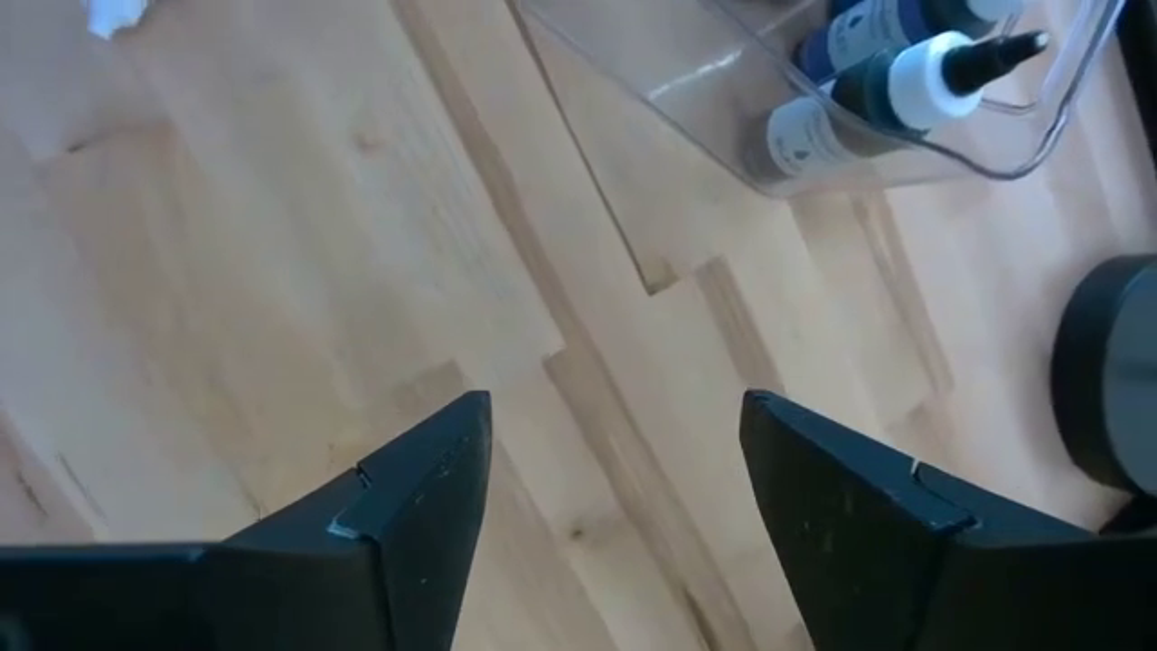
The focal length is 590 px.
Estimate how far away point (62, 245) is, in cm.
19.2
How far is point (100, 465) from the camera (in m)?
0.20
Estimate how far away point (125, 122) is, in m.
0.20
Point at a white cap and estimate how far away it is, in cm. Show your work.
Location: (926, 105)
Edges: (922, 44), (948, 119)
Span in the image = √((948 - 922)² + (119 - 44)²) = 79 px
Real span ≈ 2.5 cm
Depth = focal length × real span / span in the image = 590 × 2.5 / 79 = 18.7 cm
